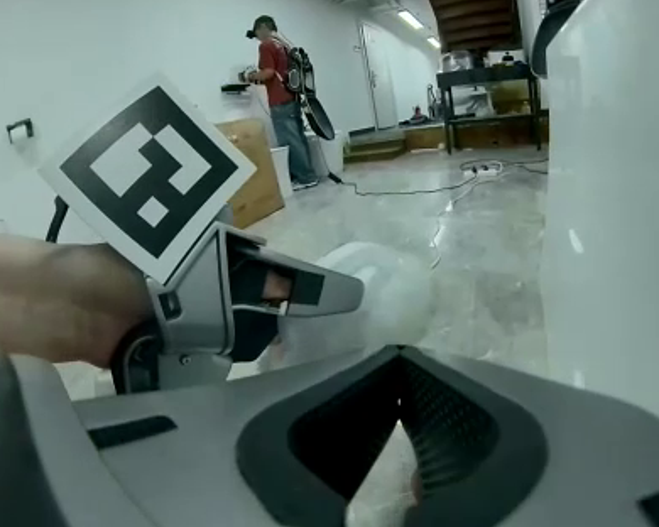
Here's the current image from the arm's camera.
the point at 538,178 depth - 111 centimetres
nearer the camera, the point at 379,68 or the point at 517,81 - The point at 517,81
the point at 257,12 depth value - 195 centimetres
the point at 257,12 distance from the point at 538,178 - 305 centimetres
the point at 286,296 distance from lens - 15 centimetres
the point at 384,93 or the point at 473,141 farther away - The point at 384,93
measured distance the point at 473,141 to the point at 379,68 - 277 centimetres
